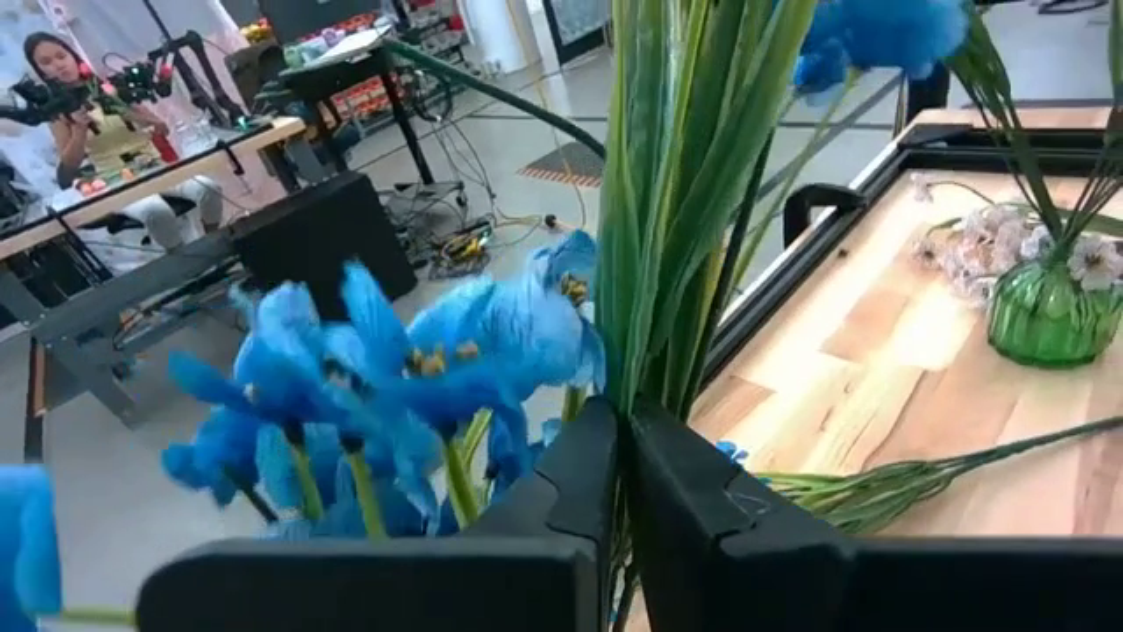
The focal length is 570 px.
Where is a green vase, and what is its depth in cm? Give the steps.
Pixel: (1055, 322)
Endpoints: (1028, 363), (1070, 278)
Size in the image = sqrt((1070 - 1028)^2 + (363 - 278)^2) = 95 px
Physical size ≈ 6.2 cm
Distance from the camera = focal length * physical size / size in the image = 570 * 6.2 / 95 = 37.2 cm
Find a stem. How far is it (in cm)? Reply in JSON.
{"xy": [462, 494], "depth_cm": 12.3}
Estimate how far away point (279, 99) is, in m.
2.741
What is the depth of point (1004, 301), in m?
0.394
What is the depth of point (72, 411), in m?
2.720
